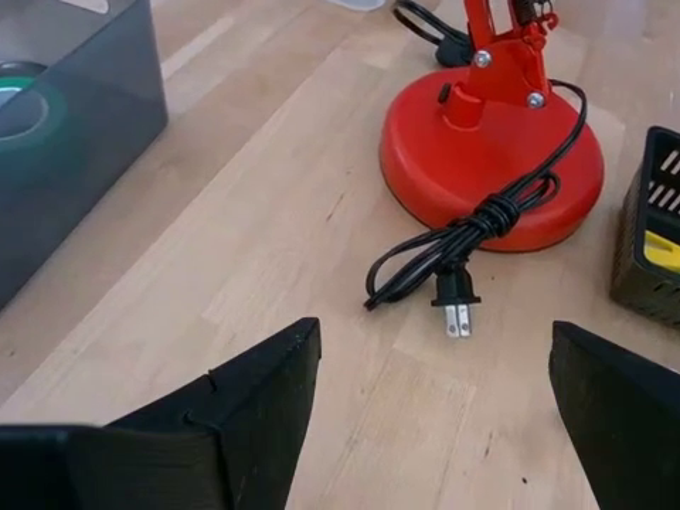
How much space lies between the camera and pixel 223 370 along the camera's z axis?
0.079m

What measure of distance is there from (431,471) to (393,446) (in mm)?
20

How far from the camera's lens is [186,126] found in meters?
0.310

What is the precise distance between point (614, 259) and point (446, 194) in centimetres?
11.6

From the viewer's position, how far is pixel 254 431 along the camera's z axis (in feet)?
0.232

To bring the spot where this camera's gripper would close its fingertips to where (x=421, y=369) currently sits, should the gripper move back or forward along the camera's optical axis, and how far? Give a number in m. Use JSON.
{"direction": "forward", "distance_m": 0.120}

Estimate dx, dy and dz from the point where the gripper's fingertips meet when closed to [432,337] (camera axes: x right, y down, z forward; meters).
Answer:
(0.027, 0.023, 0.130)

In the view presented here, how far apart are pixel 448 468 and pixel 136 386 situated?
0.146 meters

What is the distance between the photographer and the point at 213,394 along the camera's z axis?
0.229ft

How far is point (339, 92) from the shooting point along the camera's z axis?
1.110 feet

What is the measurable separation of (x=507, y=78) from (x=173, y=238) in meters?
0.204

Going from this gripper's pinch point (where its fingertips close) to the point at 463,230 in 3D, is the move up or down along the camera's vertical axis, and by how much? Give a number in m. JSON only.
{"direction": "up", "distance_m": 0.033}

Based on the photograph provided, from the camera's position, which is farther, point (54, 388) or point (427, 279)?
point (427, 279)

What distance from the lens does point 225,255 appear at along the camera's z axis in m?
0.258

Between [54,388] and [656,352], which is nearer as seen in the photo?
[54,388]

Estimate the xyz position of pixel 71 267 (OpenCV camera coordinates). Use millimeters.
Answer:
(-136, 6, 249)

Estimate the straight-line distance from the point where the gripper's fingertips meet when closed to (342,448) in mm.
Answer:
121

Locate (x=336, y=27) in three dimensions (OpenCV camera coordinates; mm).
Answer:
(-2, -188, 383)

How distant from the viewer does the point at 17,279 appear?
9.33 inches

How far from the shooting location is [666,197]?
0.283m

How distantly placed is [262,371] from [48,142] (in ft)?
0.658

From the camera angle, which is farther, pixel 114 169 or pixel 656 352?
pixel 114 169

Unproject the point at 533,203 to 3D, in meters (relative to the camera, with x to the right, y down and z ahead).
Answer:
(0.106, -0.028, 0.241)

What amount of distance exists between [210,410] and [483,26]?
0.240 meters

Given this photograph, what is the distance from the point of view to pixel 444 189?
0.848 feet

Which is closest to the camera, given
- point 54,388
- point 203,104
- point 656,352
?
point 54,388

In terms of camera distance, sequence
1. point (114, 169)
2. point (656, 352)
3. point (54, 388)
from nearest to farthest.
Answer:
point (54, 388), point (656, 352), point (114, 169)
